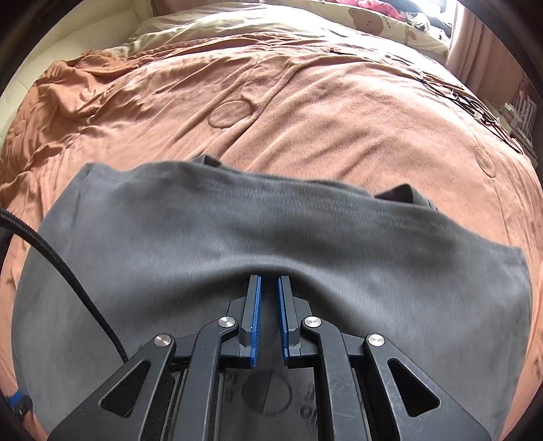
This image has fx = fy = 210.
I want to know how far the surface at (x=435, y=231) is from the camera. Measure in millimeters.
about 117 millimeters
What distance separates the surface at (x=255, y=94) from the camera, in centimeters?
about 24.1 centimeters
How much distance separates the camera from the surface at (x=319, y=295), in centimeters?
about 11.1 centimeters
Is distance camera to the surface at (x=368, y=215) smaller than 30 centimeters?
yes
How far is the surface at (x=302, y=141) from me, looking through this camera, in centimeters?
about 19.3 centimeters
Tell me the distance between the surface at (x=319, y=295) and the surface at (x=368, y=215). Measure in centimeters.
about 6.3 centimeters
